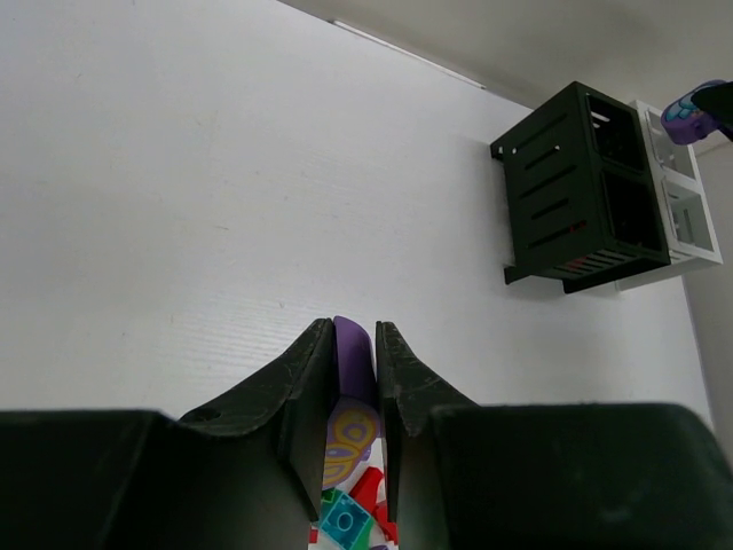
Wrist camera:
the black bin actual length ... 220 millimeters
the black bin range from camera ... 434 millimeters
